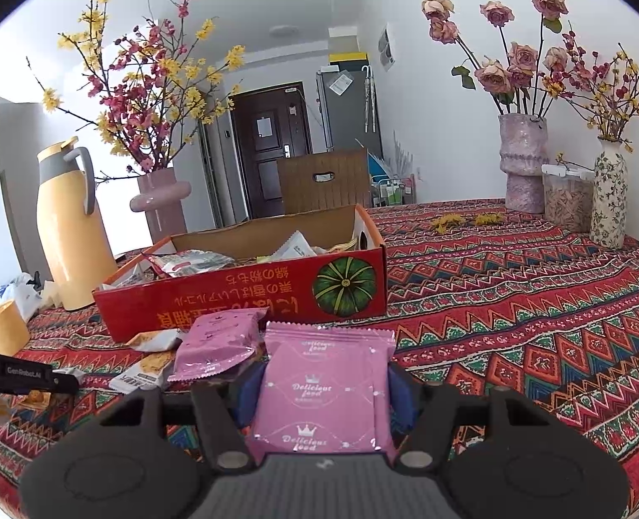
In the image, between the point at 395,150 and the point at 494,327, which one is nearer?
the point at 494,327

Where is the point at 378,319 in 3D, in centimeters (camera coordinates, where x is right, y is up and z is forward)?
(5.6, -5.6, 29.1)

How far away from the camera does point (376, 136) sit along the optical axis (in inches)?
118.88

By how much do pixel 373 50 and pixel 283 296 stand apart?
3062mm

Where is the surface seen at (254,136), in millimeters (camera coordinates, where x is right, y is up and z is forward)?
(-1026, 1975, 4627)

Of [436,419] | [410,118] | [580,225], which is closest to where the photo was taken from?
[436,419]

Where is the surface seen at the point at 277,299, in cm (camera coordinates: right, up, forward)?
(-3.9, -3.7, 28.8)

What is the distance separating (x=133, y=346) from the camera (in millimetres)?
252

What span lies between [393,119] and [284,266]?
2.49 meters

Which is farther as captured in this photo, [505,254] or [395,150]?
[395,150]

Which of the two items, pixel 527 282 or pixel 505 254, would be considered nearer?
pixel 527 282

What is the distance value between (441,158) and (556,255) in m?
1.31

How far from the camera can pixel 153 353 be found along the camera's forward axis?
253 mm

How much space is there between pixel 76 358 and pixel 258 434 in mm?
340

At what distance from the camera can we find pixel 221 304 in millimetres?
289

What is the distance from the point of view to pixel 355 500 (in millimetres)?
40

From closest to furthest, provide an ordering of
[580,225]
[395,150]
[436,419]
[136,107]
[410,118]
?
[436,419] < [580,225] < [136,107] < [410,118] < [395,150]

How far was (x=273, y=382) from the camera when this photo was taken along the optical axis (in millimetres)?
119

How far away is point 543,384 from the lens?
0.542ft

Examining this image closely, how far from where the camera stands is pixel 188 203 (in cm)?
295.7

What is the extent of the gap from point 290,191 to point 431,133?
0.91m

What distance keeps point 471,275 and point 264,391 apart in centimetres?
31.6

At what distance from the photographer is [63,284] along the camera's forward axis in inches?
16.91
